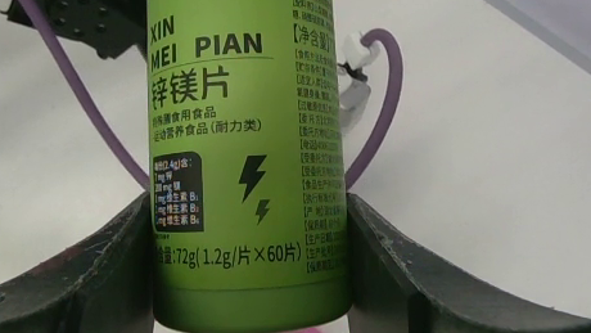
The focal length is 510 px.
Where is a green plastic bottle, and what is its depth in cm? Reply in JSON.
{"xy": [244, 99], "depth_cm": 10.9}
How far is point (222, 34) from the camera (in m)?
0.111
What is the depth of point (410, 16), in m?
0.601
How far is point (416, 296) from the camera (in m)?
0.078
